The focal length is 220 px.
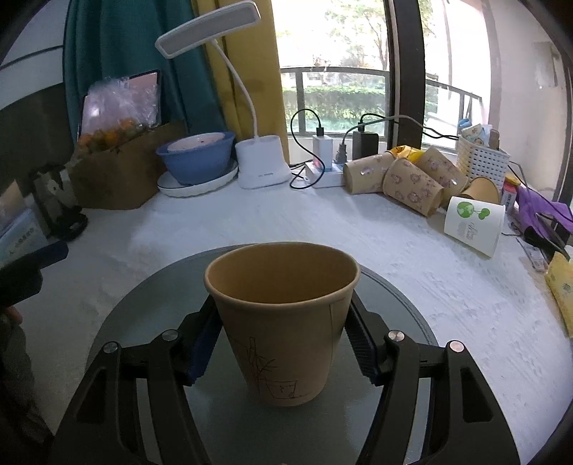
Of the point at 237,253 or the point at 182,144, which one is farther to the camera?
the point at 182,144

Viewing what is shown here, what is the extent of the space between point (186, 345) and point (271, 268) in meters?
0.069

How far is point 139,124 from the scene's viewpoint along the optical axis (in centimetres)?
36.7

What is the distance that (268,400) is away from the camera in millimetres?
101

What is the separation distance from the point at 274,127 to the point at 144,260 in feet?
1.138

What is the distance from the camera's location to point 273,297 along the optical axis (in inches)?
5.18

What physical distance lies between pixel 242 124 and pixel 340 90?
1457 mm

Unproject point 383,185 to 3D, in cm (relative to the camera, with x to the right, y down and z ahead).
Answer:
(15.6, -7.7, 31.5)

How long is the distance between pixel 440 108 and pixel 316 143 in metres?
2.069

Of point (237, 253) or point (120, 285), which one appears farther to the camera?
point (120, 285)

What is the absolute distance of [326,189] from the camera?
0.380 m

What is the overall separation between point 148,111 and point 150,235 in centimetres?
31.6

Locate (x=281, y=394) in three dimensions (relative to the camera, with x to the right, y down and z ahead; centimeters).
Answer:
(-0.1, 8.6, 9.5)

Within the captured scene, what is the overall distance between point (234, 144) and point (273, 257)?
15.15 inches

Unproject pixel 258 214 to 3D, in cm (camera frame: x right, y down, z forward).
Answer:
(-3.8, -2.9, 32.3)

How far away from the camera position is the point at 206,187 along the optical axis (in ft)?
1.256

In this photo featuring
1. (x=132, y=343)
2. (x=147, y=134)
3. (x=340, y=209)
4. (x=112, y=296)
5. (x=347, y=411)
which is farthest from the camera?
(x=147, y=134)

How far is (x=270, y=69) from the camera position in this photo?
12.99 inches

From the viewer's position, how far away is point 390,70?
0.371 meters

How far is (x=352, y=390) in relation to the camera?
12.0 cm

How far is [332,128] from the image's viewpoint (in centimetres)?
167.7

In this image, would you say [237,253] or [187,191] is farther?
[187,191]

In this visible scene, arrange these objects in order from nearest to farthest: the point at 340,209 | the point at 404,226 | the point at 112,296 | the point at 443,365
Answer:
the point at 443,365 → the point at 112,296 → the point at 404,226 → the point at 340,209
